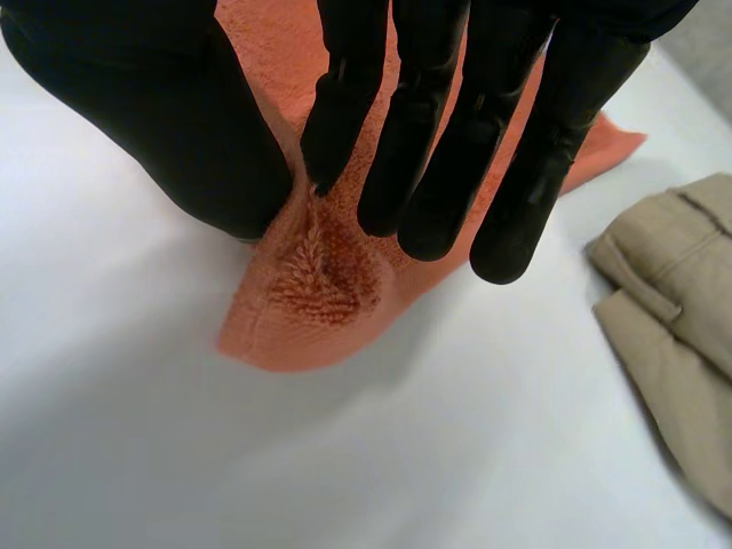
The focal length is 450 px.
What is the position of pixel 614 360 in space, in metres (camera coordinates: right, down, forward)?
(0.134, 0.048, 0.237)

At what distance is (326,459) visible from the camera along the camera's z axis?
0.501 feet

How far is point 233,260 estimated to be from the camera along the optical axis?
6.75 inches

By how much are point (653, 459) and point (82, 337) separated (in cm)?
25.1

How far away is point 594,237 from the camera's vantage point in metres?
0.283

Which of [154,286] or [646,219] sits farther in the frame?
[646,219]

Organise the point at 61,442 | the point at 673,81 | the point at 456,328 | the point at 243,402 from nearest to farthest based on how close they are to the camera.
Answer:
the point at 61,442
the point at 243,402
the point at 456,328
the point at 673,81

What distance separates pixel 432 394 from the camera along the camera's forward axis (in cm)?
18.2

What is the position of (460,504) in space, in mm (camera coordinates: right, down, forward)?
(36, 86, 165)

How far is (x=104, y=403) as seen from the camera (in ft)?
0.440

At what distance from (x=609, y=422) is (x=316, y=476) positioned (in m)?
0.150

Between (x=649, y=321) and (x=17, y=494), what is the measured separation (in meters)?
0.270

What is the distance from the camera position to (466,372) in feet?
0.635

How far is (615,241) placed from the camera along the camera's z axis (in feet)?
0.797

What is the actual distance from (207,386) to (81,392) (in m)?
0.036

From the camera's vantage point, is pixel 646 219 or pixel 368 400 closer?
pixel 368 400

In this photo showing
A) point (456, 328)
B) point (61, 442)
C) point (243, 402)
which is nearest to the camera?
point (61, 442)

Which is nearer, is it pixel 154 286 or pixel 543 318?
pixel 154 286

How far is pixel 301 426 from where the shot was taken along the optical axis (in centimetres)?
15.5

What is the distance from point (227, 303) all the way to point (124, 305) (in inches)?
1.31

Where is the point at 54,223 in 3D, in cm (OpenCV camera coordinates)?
(-10.5, -1.6, 15.2)

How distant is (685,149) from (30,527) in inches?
21.26

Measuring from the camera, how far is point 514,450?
18.6cm
